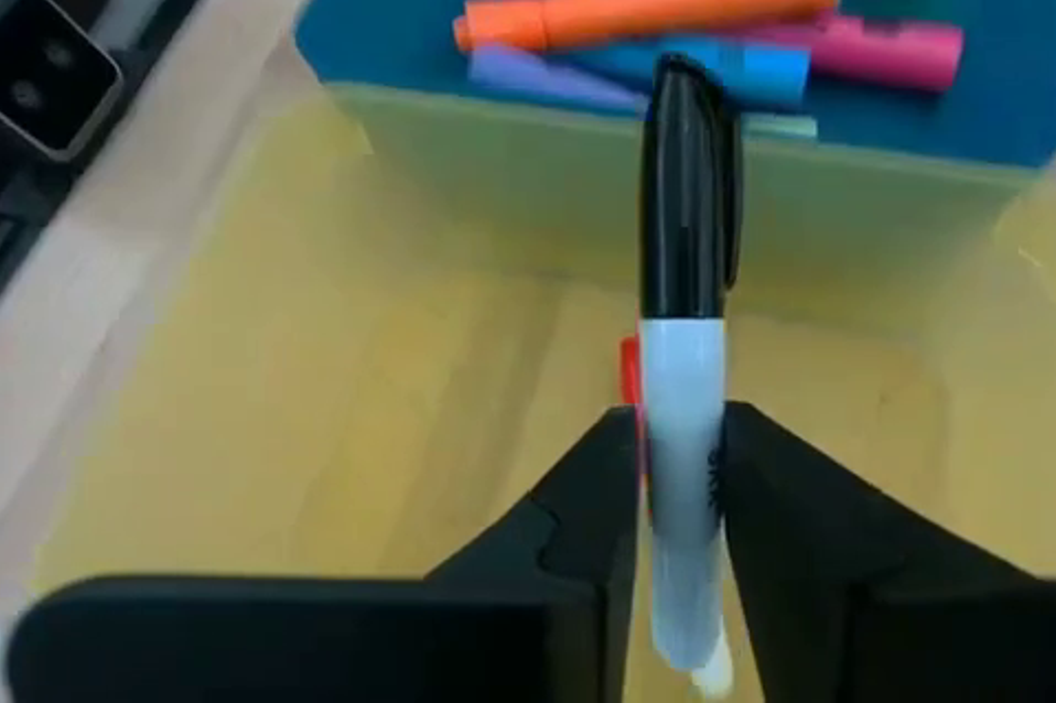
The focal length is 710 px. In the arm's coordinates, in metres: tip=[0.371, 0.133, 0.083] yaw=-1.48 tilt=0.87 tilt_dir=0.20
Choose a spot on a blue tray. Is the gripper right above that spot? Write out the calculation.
Blue tray: at (997, 98)
Spot straight below the gripper: (672, 430)
Error right in the picture: about 0.092 m
Error up in the picture: about 0.110 m
Picture right, in the arm's axes = (cos(yaw), sin(yaw)) = (cos(-1.48), sin(-1.48)) = (0.091, -0.996)
Picture up, in the arm's axes = (-sin(yaw), cos(yaw)) = (0.996, 0.091)
Move = error right * picture right + error up * picture up = 0.092 * (0.091, -0.996) + 0.110 * (0.996, 0.091) = (0.118, -0.082) m
Target = tip + move = (0.371, 0.133) + (0.118, -0.082) = (0.489, 0.051) m
Distance to move = sqrt(0.118^2 + (-0.082)^2) = 0.144 m
Lined up (within 0.02 m)? 0.144 >= 0.02, so no
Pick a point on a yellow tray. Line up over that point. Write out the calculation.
Yellow tray: at (292, 417)
Spot straight below the gripper: (672, 430)
Error right in the picture: about -0.110 m
Error up in the picture: about 0.033 m
Picture right, in the arm's axes = (cos(yaw), sin(yaw)) = (cos(-1.48), sin(-1.48)) = (0.091, -0.996)
Picture up, in the arm's axes = (-sin(yaw), cos(yaw)) = (0.996, 0.091)
Move = error right * picture right + error up * picture up = -0.110 * (0.091, -0.996) + 0.033 * (0.996, 0.091) = (0.023, 0.113) m
Target = tip + move = (0.371, 0.133) + (0.023, 0.113) = (0.394, 0.246) m
Distance to move = sqrt(0.023^2 + 0.113^2) = 0.115 m
Already lined up (within 0.02 m)? 0.115 >= 0.02, so no
